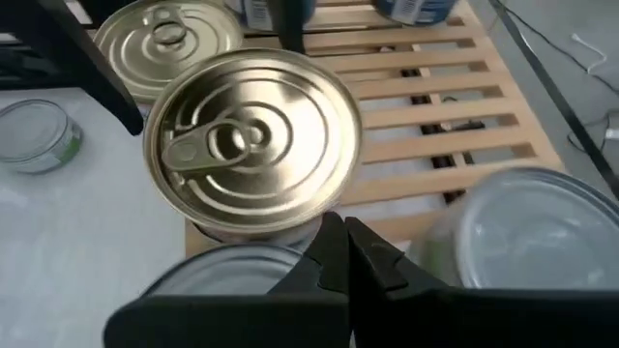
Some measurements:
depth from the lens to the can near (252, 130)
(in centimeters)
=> About 11.9 cm.
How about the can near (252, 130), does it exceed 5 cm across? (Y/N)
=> Y.
